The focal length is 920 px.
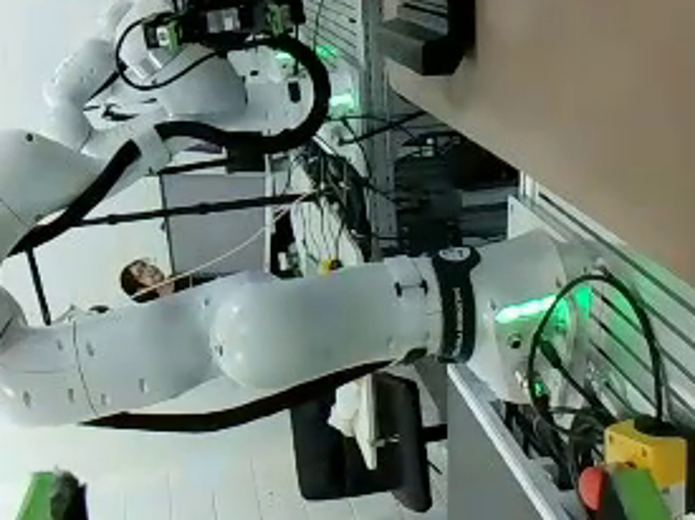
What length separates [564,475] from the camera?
3.365ft

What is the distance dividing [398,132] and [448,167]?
0.458 m

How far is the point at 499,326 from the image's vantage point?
96.9 centimetres

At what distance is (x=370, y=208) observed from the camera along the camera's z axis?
2.132m

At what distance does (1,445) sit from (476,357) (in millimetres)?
3852

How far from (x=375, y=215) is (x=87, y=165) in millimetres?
1205

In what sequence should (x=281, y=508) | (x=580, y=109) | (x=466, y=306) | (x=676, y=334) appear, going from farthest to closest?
(x=281, y=508), (x=466, y=306), (x=676, y=334), (x=580, y=109)

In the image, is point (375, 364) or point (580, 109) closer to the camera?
point (580, 109)

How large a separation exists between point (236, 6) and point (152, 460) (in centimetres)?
366.4

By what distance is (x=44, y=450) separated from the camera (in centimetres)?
428.0

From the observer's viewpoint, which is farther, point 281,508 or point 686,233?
point 281,508

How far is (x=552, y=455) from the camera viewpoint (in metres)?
1.059

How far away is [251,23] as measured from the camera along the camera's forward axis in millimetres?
891

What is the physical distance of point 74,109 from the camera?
2.006 metres

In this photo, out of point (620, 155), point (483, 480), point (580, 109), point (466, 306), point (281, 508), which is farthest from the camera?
point (281, 508)

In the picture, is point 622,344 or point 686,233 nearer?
point 686,233

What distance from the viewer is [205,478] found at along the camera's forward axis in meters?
4.088

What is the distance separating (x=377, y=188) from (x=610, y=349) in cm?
120.6

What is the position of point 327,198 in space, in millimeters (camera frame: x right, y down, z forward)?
(-54, -168, 2470)

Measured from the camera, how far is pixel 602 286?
909 millimetres

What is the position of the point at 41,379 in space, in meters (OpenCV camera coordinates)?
(-0.320, 0.128, 0.914)

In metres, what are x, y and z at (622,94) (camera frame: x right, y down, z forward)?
(0.168, -0.100, 0.531)

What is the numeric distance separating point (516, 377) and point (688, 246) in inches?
21.17
